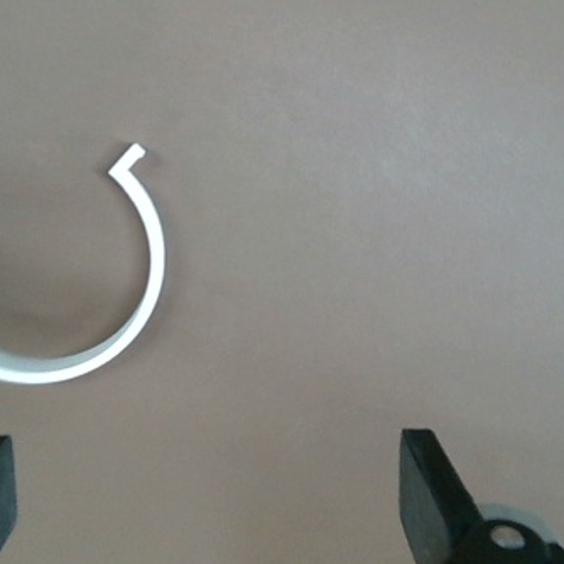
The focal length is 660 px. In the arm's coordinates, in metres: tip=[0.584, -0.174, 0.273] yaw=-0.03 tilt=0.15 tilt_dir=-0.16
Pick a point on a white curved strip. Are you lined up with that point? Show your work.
White curved strip: at (156, 265)
Where the gripper would land: (175, 248)
Gap right in the picture ≈ -0.014 m
Gap up in the picture ≈ -0.008 m
Picture right, in the arm's axes = (cos(yaw), sin(yaw)) = (cos(-0.03), sin(-0.03)) = (1.000, -0.030)
Picture up, in the arm's axes = (-sin(yaw), cos(yaw)) = (0.030, 1.000)
Move = gap right × picture right + gap up × picture up = -0.014 × (1.000, -0.030) + (-0.008) × (0.030, 1.000) = (-0.014, -0.008) m
New position = tip + move = (0.584, -0.174) + (-0.014, -0.008) = (0.570, -0.182) m
Length of the move = √((-0.014)² + (-0.008)²) = 0.016 m
Lined up (within 0.02 m)? 0.016 < 0.02, so yes
